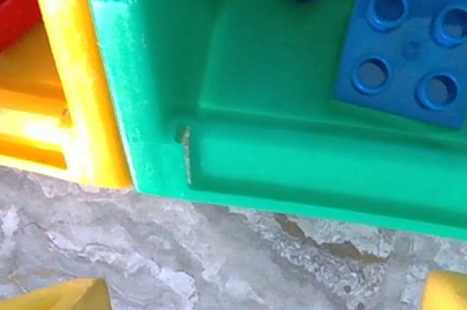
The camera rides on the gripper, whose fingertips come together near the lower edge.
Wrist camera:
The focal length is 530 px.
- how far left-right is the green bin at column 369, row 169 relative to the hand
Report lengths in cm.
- 2.4 centimeters right.
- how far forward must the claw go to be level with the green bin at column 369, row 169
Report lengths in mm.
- Approx. 35 millimeters.
